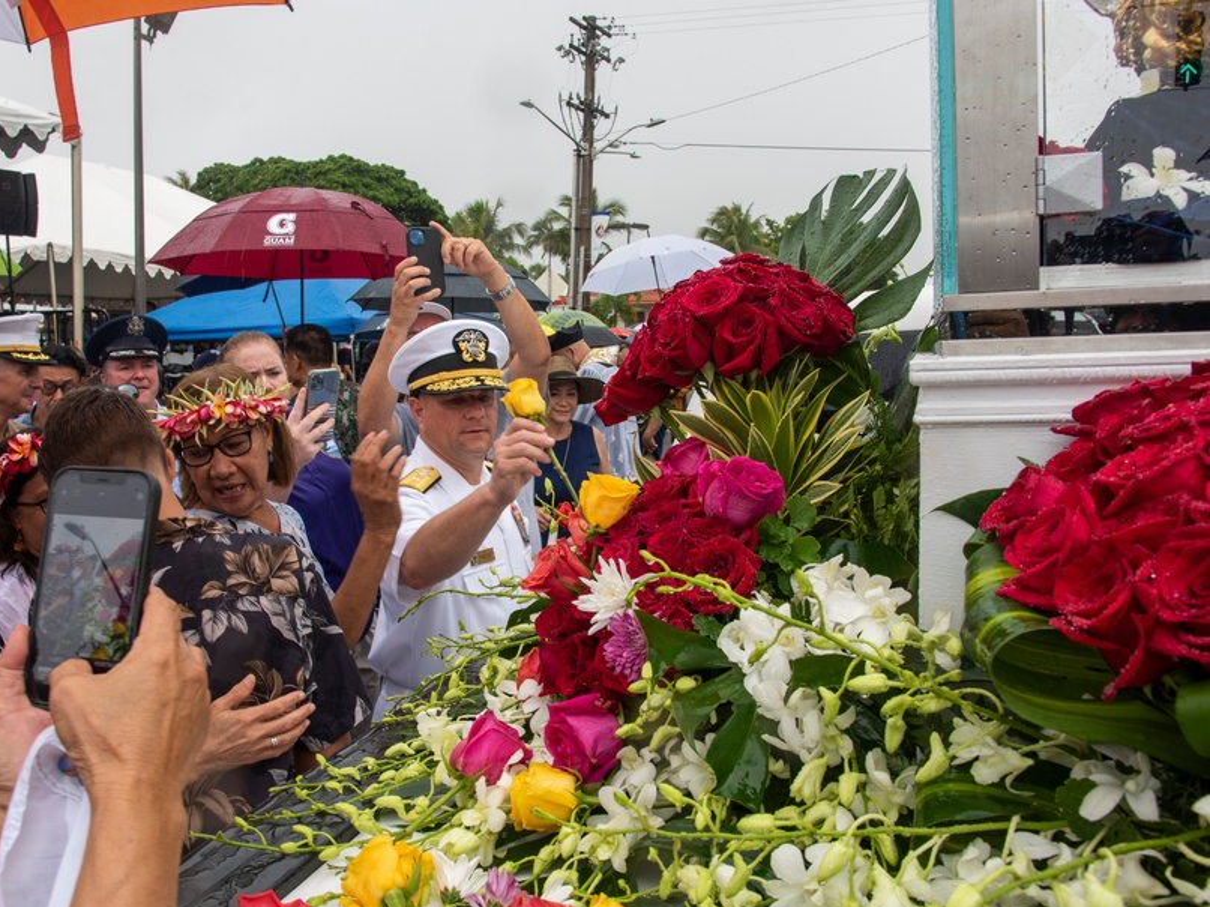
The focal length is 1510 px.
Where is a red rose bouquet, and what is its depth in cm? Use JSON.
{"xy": [725, 332], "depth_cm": 298.4}
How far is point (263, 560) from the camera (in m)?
3.565
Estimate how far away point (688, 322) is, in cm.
300.3
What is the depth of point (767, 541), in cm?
287.2
